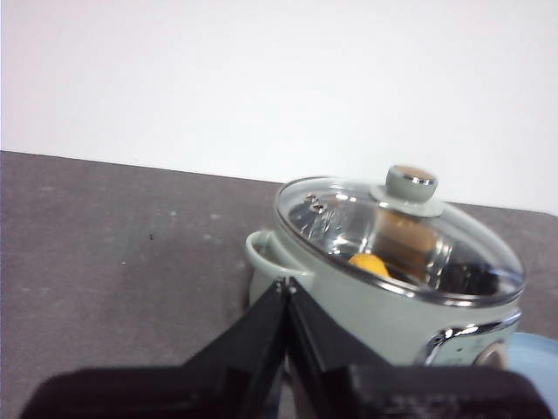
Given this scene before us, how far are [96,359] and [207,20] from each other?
0.589 meters

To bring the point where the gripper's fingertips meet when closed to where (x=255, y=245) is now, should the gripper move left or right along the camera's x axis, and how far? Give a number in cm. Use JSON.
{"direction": "left", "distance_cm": 2.6}

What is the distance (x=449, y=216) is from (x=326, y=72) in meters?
0.453

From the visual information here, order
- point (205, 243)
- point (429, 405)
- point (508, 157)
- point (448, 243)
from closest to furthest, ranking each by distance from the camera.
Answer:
1. point (429, 405)
2. point (448, 243)
3. point (205, 243)
4. point (508, 157)

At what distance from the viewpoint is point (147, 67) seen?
713mm

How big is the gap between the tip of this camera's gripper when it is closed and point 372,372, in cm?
7.8

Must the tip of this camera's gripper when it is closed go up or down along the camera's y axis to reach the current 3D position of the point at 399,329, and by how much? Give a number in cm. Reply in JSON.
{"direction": "down", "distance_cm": 5.9}

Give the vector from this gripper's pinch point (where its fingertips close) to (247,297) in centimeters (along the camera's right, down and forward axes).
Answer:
(-4.5, 7.5, 33.0)

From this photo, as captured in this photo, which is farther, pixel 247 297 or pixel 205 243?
pixel 205 243

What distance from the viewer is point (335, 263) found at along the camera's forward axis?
29.7 cm

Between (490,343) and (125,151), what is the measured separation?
2.267 ft

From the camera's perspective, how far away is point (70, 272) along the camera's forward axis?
1.422ft

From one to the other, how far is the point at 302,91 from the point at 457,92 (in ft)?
1.162

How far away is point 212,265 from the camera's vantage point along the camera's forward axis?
508mm

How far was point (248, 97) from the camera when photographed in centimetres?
78.2

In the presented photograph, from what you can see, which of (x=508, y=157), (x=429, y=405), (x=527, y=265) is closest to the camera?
(x=429, y=405)

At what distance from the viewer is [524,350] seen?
45.7 centimetres

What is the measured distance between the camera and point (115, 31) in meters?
0.675

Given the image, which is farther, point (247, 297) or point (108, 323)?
point (247, 297)

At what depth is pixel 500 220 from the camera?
935mm

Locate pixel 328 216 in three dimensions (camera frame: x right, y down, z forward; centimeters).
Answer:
(4.9, 0.8, 45.6)

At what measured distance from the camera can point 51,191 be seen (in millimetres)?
601

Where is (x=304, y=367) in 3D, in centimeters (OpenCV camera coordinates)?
(0.4, 3.6, 9.0)

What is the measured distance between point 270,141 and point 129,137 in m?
0.278

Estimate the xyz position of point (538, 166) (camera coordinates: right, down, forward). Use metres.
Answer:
(0.650, -0.113, 1.023)

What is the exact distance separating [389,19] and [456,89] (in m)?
0.226

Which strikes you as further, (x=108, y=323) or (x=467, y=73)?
(x=467, y=73)
